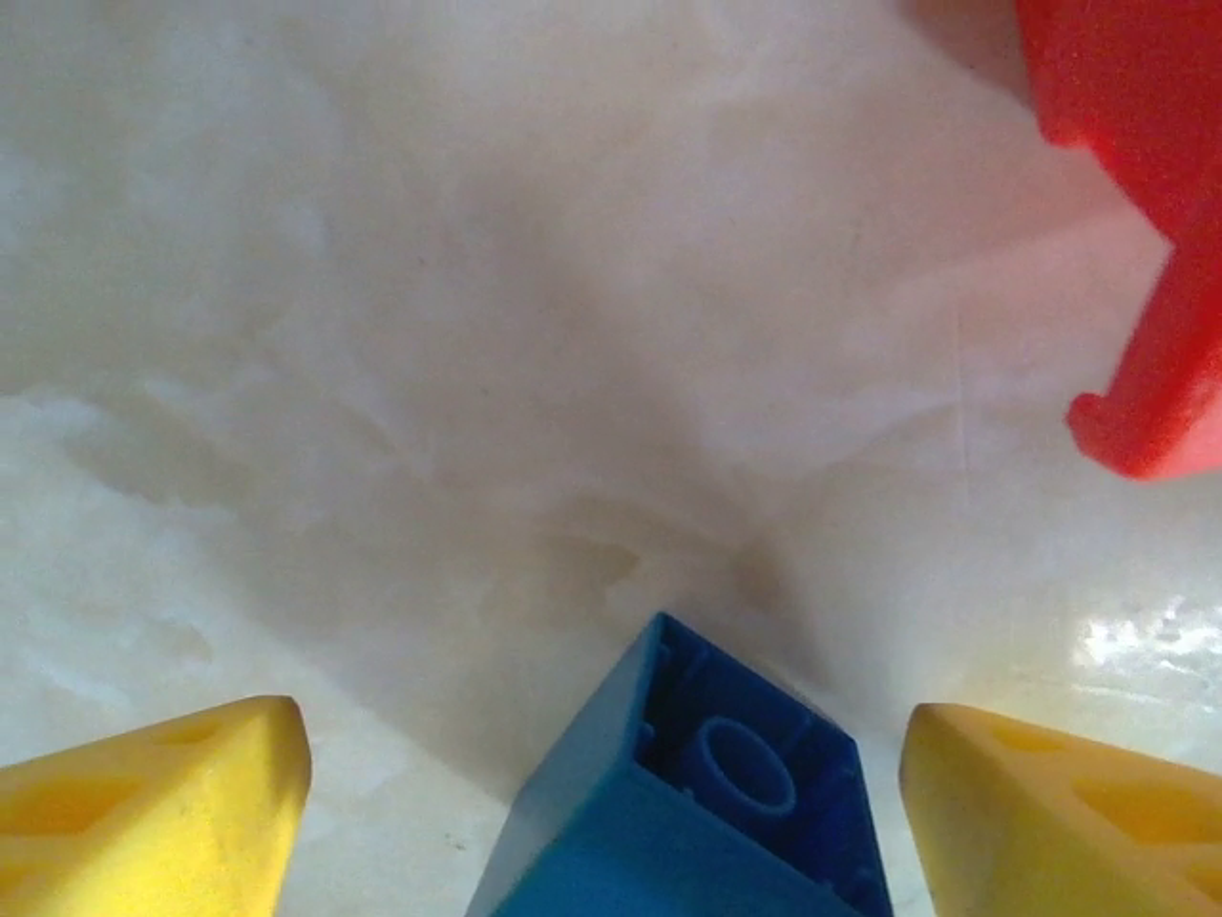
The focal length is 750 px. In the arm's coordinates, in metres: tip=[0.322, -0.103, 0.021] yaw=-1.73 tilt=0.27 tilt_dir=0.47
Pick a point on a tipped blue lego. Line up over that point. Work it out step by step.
Tipped blue lego: pixel (631, 841)
Where the gripper would land: (604, 739)
Error right in the picture ≈ 0.005 m
Error up in the picture ≈ 0.005 m, ignoring height (the point only appears below the landing spot because of the viewpoint)
Picture right, in the arm's axes = (cos(yaw), sin(yaw)) = (cos(-1.73), sin(-1.73)) = (-0.159, -0.987)
Picture up, in the arm's axes = (-sin(yaw), cos(yaw)) = (0.987, -0.159)
Move = error right * picture right + error up * picture up = 0.005 * (-0.159, -0.987) + 0.005 * (0.987, -0.159) = (0.004, -0.006) m
Goal = tip + move = (0.322, -0.103) + (0.004, -0.006) = (0.326, -0.109) m
Length of the move = sqrt(0.004^2 + (-0.006)^2) = 0.007 m
Already lined up (within 0.02 m)? 0.007 < 0.02, so yes
